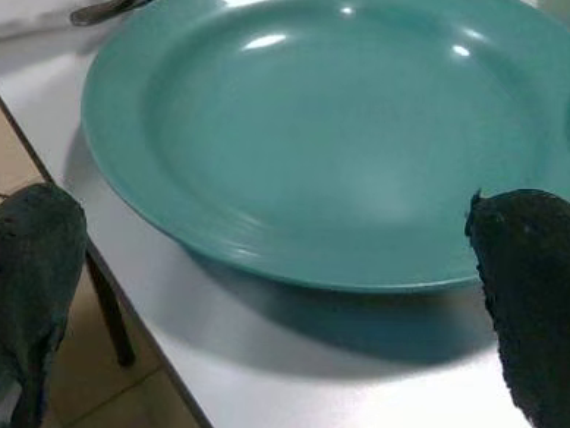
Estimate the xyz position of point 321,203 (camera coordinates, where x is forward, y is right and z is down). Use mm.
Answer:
(241, 14, -5)

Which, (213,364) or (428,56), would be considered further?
(428,56)

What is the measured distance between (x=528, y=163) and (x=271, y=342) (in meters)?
0.12

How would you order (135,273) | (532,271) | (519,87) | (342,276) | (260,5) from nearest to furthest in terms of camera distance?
(532,271), (342,276), (135,273), (519,87), (260,5)

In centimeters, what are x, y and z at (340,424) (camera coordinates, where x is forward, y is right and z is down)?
(19.4, 1.7, 6.6)

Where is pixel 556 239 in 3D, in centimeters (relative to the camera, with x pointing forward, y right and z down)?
(8.0, 3.5, 0.3)

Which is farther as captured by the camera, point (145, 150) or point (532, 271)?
point (145, 150)

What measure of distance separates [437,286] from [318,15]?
188 millimetres

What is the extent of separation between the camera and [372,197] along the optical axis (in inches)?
9.56

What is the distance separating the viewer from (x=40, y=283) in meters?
0.08

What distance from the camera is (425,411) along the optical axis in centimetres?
19.8

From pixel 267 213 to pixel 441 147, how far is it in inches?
3.30

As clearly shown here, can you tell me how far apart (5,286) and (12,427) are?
1.6cm

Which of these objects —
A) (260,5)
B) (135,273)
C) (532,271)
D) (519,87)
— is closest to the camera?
(532,271)

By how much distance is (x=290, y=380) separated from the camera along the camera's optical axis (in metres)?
0.20

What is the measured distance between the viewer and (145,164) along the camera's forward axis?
23.3cm

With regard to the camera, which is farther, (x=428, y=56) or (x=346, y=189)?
(x=428, y=56)

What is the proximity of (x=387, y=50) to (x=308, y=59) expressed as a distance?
0.137ft

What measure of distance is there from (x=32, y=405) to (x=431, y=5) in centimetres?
29.3

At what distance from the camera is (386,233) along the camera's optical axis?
0.743 ft

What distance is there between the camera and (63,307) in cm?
8.9

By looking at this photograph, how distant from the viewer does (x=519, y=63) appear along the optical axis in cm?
28.2

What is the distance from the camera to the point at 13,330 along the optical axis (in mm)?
70
